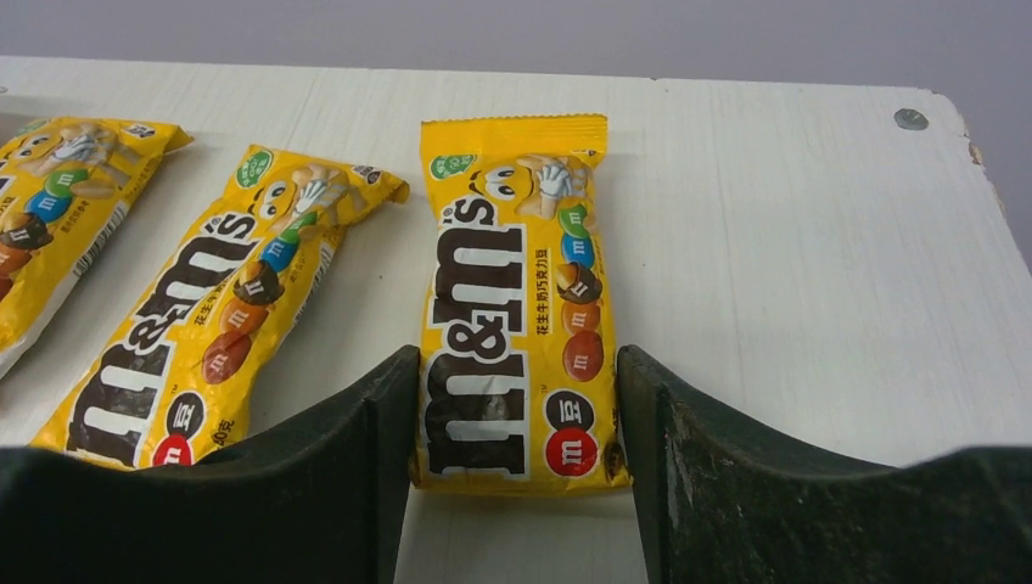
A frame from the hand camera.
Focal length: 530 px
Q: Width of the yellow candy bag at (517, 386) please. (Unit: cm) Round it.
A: About 5 centimetres.
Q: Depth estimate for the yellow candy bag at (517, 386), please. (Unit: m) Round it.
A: 0.13 metres, roughly.
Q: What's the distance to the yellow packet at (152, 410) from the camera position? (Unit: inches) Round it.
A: Somewhere near 5 inches.
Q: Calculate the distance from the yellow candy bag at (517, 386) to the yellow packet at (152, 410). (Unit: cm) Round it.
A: Close to 9 centimetres.
